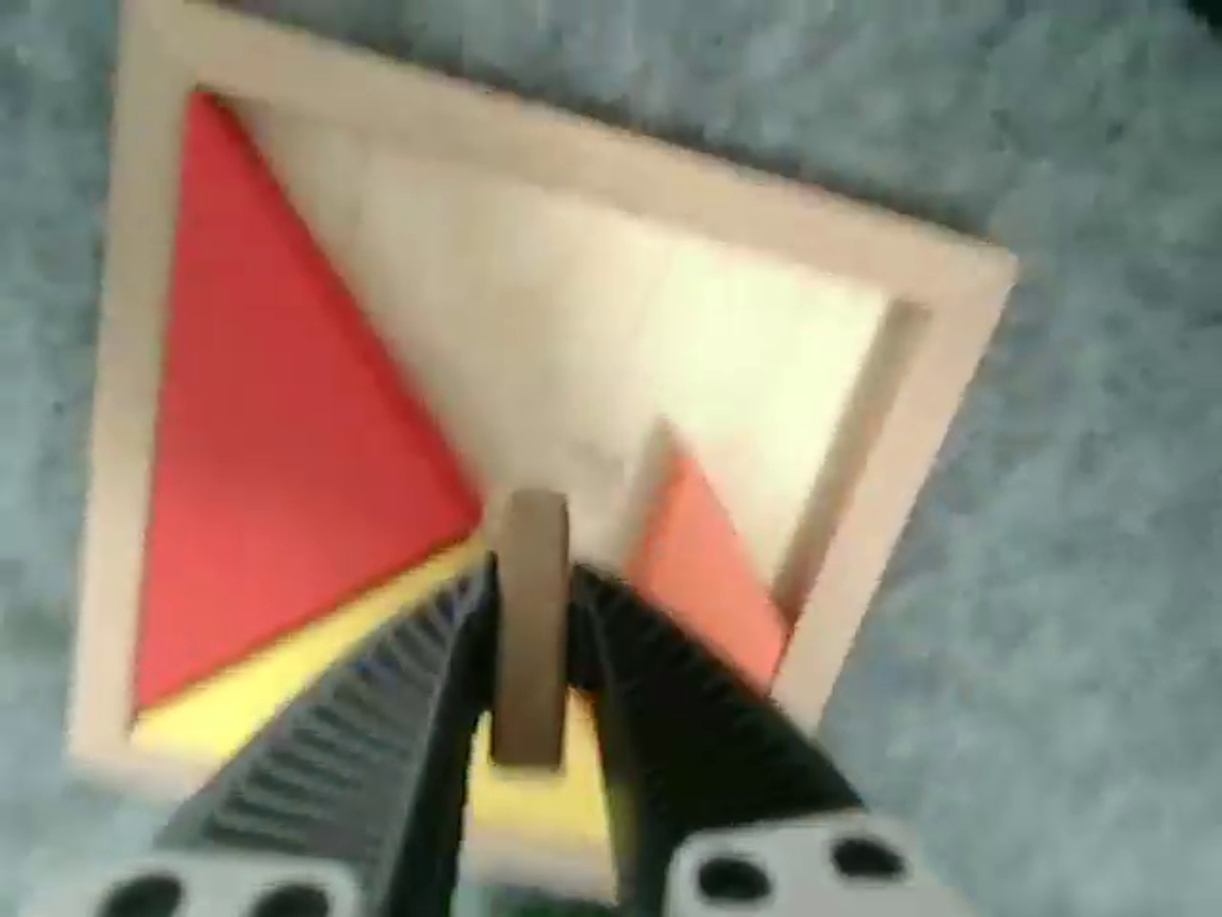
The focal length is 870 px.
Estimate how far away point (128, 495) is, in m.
0.133
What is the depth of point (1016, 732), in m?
0.162
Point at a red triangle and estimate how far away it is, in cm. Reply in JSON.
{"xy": [308, 478], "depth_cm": 13.1}
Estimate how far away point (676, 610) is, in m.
0.141
